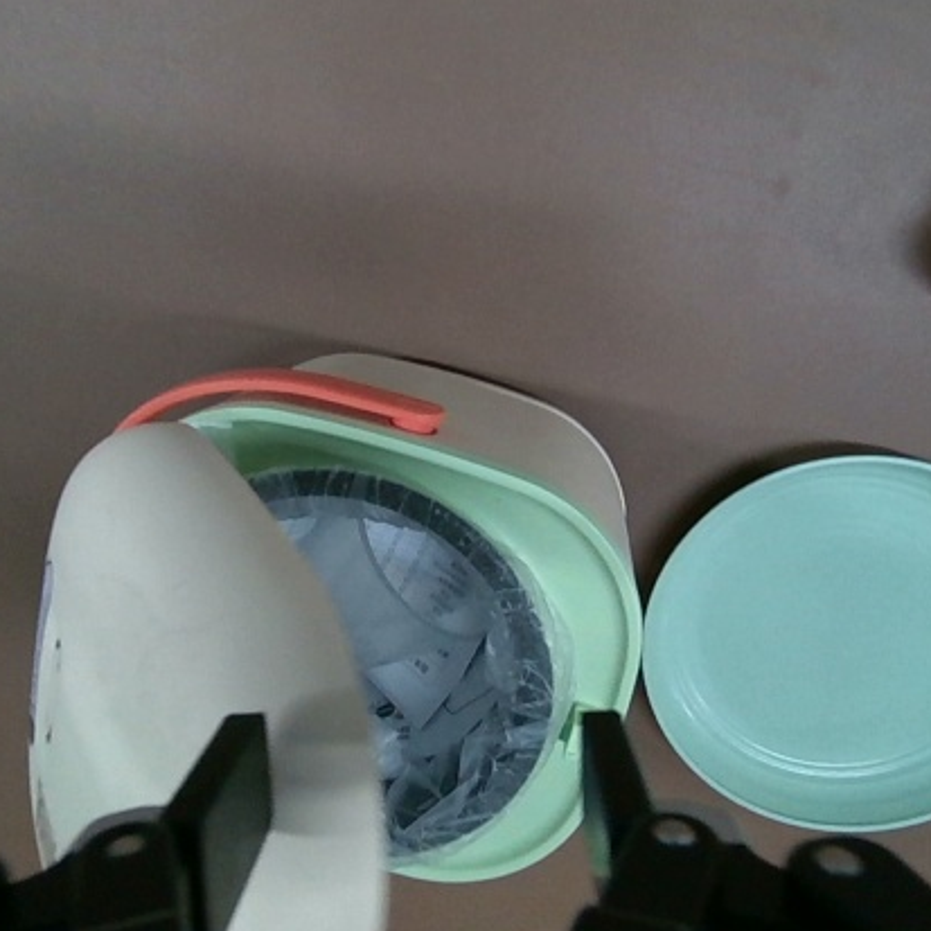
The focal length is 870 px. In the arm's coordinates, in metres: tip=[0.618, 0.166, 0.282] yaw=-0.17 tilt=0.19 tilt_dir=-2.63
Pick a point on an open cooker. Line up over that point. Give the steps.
Open cooker: at (589, 542)
Spot straight below the gripper: (513, 504)
Error right in the picture ≈ 0.023 m
Error up in the picture ≈ -0.011 m
Picture right, in the arm's axes = (cos(yaw), sin(yaw)) = (cos(-0.17), sin(-0.17)) = (0.986, -0.169)
Picture up, in the arm's axes = (-sin(yaw), cos(yaw)) = (0.169, 0.986)
Move = error right × picture right + error up × picture up = 0.023 × (0.986, -0.169) + (-0.011) × (0.169, 0.986) = (0.021, -0.015) m
Target = tip + move = (0.618, 0.166) + (0.021, -0.015) = (0.639, 0.151) m
Distance to move = √(0.021² + (-0.015)²) = 0.026 m
Lined up before moving (within 0.02 m)? 0.026 ≥ 0.02, so no
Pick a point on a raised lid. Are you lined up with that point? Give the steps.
Raised lid: at (194, 657)
Spot straight below the gripper: (513, 504)
Error right in the picture ≈ -0.051 m
Error up in the picture ≈ 0.006 m, ignoring height (the point only appears below the landing spot because of the viewpoint)
Picture right, in the arm's axes = (cos(yaw), sin(yaw)) = (cos(-0.17), sin(-0.17)) = (0.986, -0.169)
Picture up, in the arm's axes = (-sin(yaw), cos(yaw)) = (0.169, 0.986)
Move = error right × picture right + error up × picture up = -0.051 × (0.986, -0.169) + 0.006 × (0.169, 0.986) = (-0.049, 0.015) m
Target = tip + move = (0.618, 0.166) + (-0.049, 0.015) = (0.569, 0.181) m
Distance to move = √((-0.049)² + 0.015²) = 0.051 m
Lined up (within 0.02 m)? 0.051 ≥ 0.02, so no
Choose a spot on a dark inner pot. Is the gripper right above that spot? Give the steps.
Dark inner pot: at (433, 666)
Spot straight below the gripper: (513, 504)
Error right in the picture ≈ -0.028 m
Error up in the picture ≈ -0.059 m
Picture right, in the arm's axes = (cos(yaw), sin(yaw)) = (cos(-0.17), sin(-0.17)) = (0.986, -0.169)
Picture up, in the arm's axes = (-sin(yaw), cos(yaw)) = (0.169, 0.986)
Move = error right × picture right + error up × picture up = -0.028 × (0.986, -0.169) + (-0.059) × (0.169, 0.986) = (-0.038, -0.053) m
Target = tip + move = (0.618, 0.166) + (-0.038, -0.053) = (0.580, 0.113) m
Distance to move = √((-0.038)² + (-0.053)²) = 0.065 m
Lined up (within 0.02 m)? 0.065 ≥ 0.02, so no
